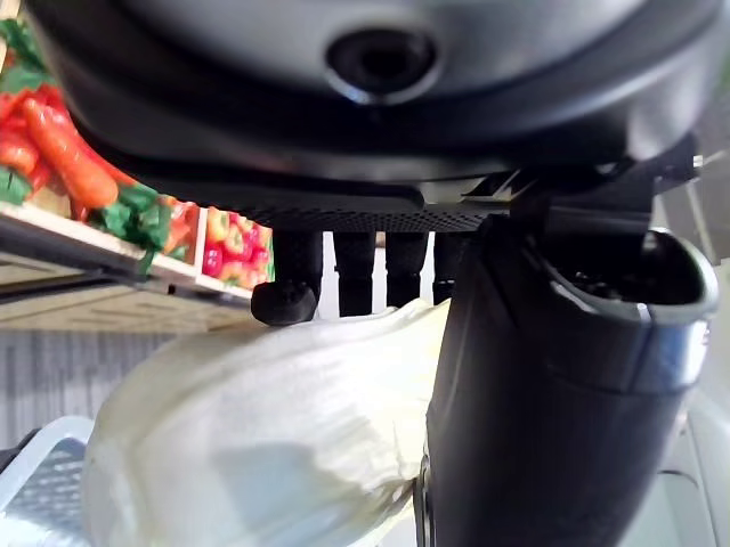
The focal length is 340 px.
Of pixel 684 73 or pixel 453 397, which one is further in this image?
pixel 453 397

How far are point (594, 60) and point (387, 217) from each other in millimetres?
47

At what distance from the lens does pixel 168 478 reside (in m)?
0.088

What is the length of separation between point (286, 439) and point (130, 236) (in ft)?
1.370

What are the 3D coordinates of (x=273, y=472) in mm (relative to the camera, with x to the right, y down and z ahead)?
(-29, 48, 91)

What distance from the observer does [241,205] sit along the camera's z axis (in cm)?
6.8

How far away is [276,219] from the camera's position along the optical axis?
81 millimetres

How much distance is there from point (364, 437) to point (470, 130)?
8.1cm

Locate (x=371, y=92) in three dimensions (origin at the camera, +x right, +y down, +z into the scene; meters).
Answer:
(-0.001, -0.026, 0.043)

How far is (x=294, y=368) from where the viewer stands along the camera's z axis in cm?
9.8

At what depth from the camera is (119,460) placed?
0.091 metres

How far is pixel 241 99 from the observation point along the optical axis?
4.2 cm

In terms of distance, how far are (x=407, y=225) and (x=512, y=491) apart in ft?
0.197

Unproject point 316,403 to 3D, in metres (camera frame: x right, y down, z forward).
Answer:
(-0.018, 0.031, 0.095)

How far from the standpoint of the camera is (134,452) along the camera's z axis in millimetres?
91

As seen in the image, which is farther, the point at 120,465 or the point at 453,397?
the point at 120,465

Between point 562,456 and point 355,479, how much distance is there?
0.212ft

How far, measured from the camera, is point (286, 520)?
0.090 m

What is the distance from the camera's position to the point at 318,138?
0.046 m

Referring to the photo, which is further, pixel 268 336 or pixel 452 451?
pixel 268 336

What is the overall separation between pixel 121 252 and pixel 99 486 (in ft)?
1.216

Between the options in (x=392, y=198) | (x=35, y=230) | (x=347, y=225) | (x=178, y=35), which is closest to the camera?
(x=178, y=35)

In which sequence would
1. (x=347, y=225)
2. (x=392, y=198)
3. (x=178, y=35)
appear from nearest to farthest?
(x=178, y=35) → (x=392, y=198) → (x=347, y=225)
